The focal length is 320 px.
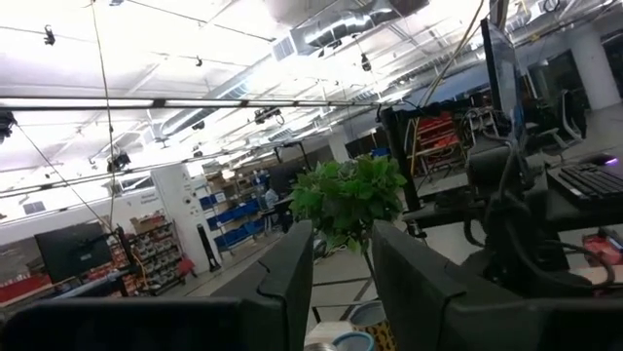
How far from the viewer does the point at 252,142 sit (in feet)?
17.817

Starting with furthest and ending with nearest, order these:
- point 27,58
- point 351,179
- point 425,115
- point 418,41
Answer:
point 418,41 → point 27,58 → point 425,115 → point 351,179

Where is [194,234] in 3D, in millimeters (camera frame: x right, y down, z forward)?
(-2002, 934, 5247)

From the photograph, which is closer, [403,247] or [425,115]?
[403,247]

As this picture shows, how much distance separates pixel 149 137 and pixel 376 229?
5.329 meters

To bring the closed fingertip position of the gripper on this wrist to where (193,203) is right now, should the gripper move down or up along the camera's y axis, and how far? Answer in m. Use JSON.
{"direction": "down", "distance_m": 0.403}

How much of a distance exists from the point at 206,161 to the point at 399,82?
353.5cm

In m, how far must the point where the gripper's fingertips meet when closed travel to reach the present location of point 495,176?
0.420

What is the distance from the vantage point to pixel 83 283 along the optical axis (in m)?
2.742

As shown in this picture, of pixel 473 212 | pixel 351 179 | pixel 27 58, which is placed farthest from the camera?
pixel 27 58

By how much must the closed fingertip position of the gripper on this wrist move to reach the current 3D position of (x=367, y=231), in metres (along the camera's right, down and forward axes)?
(0.084, 0.075, 0.448)

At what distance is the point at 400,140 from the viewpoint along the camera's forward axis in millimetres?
1175

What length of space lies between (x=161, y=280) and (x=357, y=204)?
5.353m

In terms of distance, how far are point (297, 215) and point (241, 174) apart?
5.014 m

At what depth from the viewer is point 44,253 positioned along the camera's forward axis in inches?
92.29

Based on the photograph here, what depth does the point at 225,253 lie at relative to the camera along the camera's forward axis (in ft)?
17.346

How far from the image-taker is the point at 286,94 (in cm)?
520.5

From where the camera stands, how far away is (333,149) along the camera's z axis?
5444mm

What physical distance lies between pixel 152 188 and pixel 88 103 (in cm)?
224.9

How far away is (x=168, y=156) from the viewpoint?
5.264m

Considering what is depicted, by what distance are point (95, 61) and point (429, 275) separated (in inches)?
158.06

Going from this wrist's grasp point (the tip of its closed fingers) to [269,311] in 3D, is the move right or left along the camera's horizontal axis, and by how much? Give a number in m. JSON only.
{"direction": "left", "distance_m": 0.017}

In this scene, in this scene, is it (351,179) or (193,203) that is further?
(193,203)

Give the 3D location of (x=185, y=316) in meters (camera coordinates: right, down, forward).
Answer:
(-0.014, 0.015, 0.035)

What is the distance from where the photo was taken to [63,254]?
8.123ft

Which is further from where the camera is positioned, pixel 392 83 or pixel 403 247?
pixel 392 83

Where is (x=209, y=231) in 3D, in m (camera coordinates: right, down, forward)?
(-1.770, 0.899, 5.336)
